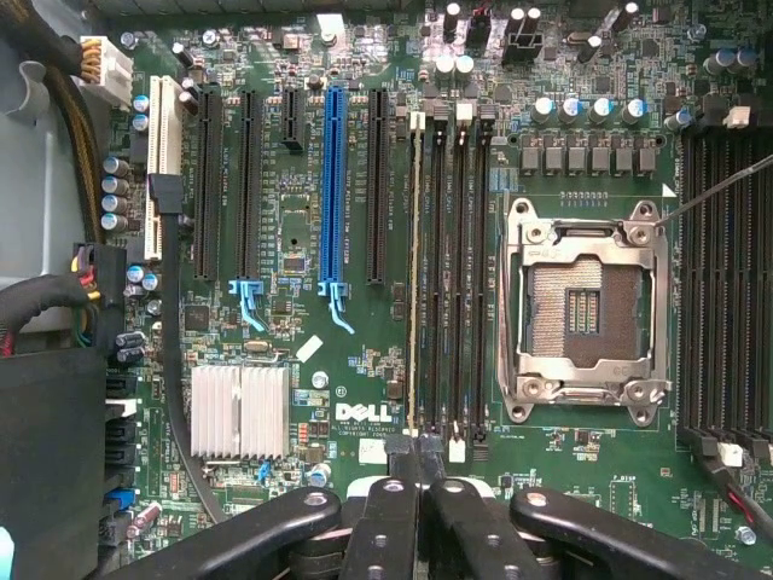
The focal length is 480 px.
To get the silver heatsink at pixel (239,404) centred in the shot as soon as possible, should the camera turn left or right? left
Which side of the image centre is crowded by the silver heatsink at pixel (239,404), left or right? left
